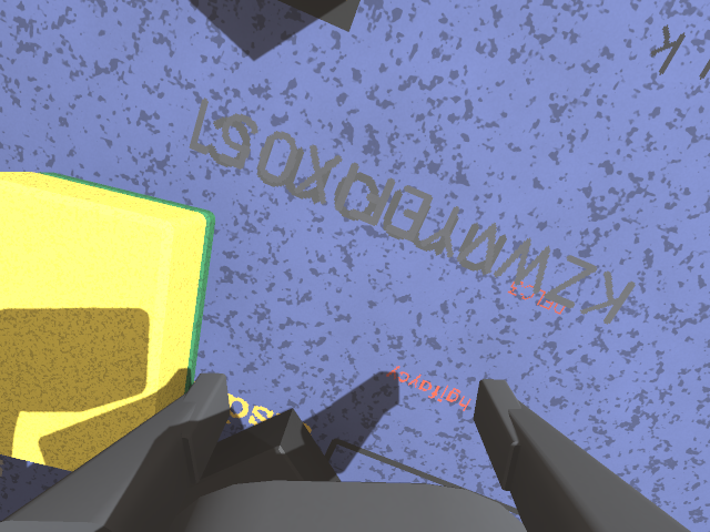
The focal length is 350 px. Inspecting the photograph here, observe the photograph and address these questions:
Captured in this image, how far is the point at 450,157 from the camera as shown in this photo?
11.1cm

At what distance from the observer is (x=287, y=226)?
120mm

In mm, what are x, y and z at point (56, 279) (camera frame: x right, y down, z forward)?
(-83, 4, 98)

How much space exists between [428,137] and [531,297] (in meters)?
0.064

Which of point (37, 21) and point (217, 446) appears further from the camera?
point (217, 446)

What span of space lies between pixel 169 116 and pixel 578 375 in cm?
16.6

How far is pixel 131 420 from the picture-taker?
10.8cm

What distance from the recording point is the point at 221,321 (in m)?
0.130

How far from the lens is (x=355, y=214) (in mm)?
118

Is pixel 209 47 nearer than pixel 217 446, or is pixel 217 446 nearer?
pixel 209 47

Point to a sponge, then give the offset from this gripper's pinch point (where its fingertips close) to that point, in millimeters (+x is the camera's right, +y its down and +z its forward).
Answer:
[93,311], offset (-73, -23, 2)

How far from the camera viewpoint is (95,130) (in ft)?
0.379

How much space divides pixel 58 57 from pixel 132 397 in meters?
0.108

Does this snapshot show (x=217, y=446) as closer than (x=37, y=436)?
No

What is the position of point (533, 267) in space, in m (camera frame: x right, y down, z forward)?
(0.060, 0.001, 0.119)

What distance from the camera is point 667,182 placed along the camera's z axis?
110 millimetres

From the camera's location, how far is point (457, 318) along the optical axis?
0.125 m

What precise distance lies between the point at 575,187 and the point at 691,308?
59 millimetres
